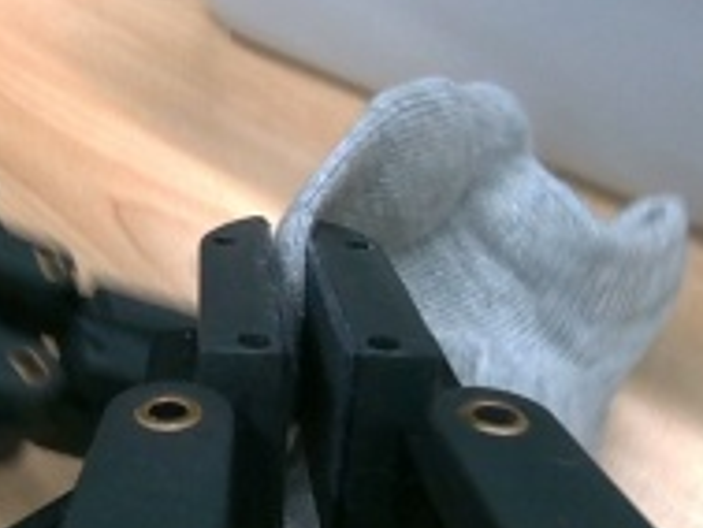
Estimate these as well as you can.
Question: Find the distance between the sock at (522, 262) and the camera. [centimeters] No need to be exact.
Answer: Maybe 14cm.

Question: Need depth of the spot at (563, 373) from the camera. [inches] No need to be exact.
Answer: About 6in from the camera.

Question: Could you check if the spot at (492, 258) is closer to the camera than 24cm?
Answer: yep

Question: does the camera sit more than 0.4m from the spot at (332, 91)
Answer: nope

